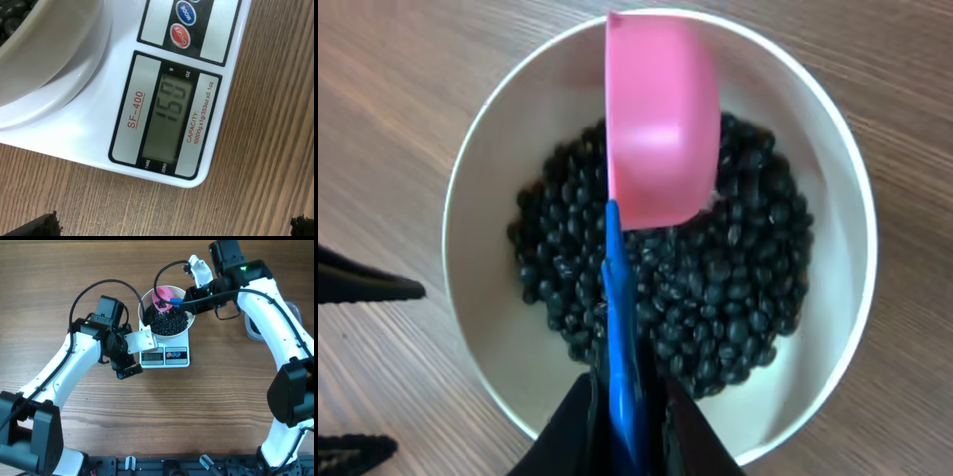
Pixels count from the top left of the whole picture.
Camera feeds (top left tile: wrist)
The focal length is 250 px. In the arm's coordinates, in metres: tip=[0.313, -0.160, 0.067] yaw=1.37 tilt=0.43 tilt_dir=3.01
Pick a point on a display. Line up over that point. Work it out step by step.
Display: at (170, 116)
Spot straight below the gripper: (184, 191)
Gap right in the picture: about -0.009 m
Gap up in the picture: about 0.047 m
Picture right, in the arm's axes = (cos(yaw), sin(yaw)) = (cos(1.37), sin(1.37)) = (0.199, 0.980)
Picture up, in the arm's axes = (-sin(yaw), cos(yaw)) = (-0.980, 0.199)
Move = gap right * picture right + gap up * picture up = -0.009 * (0.199, 0.980) + 0.047 * (-0.980, 0.199) = (-0.048, 0.001) m
Target = tip + move = (0.313, -0.160) + (-0.048, 0.001) = (0.265, -0.159) m
Distance to move = sqrt((-0.048)^2 + 0.001^2) = 0.048 m
Lined up to begin with (within 0.02 m)? 0.048 >= 0.02, so no
